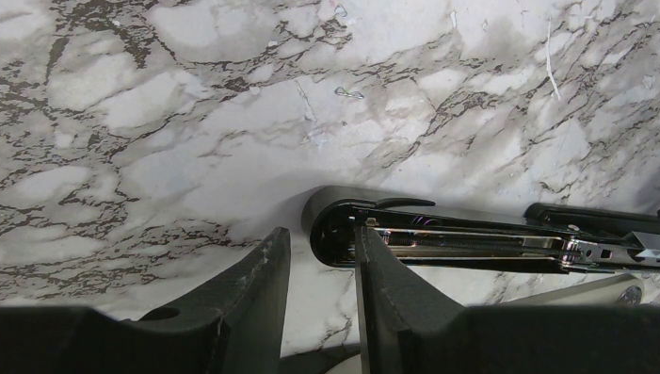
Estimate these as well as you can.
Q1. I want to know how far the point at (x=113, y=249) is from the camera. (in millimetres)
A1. 148 millimetres.

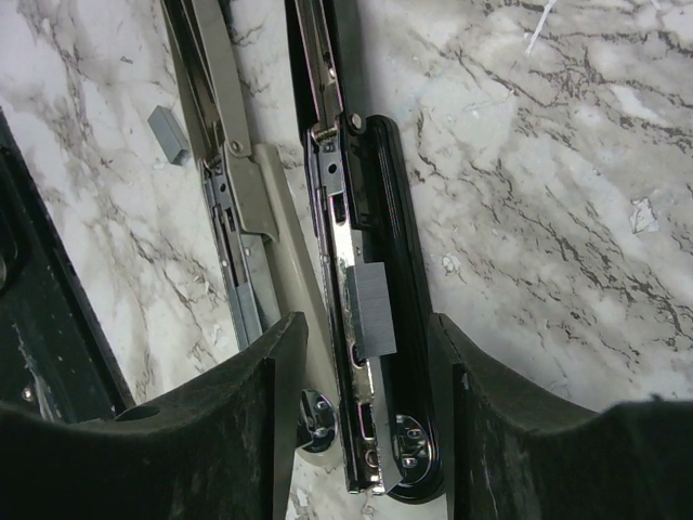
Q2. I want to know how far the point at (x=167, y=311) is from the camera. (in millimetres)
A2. 284 millimetres.

